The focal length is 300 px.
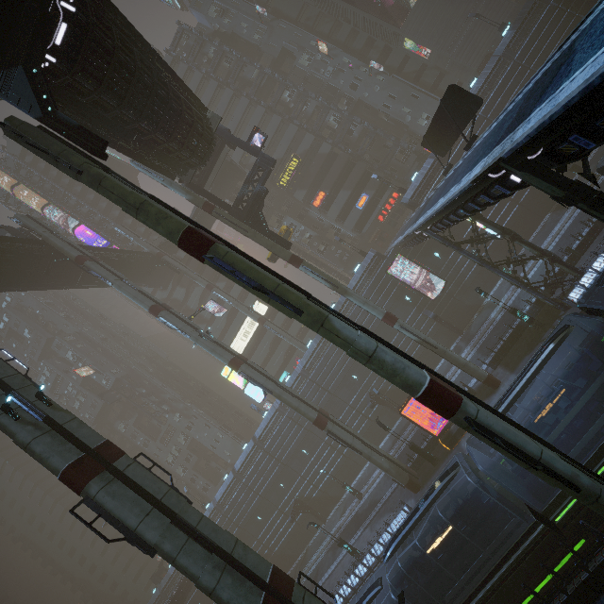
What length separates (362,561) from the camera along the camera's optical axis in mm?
25109

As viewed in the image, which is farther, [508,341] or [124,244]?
[124,244]

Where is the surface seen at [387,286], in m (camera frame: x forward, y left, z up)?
(36.25, -10.25, 1.87)

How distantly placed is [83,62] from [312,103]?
43.0 metres

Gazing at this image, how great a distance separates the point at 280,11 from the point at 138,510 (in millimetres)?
66979

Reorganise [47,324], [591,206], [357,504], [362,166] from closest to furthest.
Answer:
1. [591,206]
2. [357,504]
3. [362,166]
4. [47,324]

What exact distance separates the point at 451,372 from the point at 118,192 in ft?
107

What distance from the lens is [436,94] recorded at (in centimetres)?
4612

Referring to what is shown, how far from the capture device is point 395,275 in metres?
35.9

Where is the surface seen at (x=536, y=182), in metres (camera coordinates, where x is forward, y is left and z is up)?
(9.56, -7.43, 3.78)

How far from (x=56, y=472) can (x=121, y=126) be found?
1720 cm

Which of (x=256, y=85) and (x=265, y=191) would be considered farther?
(x=256, y=85)

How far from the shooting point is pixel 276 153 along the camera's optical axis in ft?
154

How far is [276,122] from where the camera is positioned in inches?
1827

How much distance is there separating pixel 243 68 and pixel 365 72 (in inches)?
787

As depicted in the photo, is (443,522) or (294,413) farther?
(294,413)

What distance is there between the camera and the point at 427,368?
984 cm

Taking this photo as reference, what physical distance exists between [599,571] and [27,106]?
27.1 meters

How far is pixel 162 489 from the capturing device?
1296cm

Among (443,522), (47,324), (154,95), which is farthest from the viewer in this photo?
(47,324)

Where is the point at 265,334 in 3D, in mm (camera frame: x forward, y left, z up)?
(51719, 6222, -5576)

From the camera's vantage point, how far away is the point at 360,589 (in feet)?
80.3

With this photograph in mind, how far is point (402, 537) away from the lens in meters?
14.8
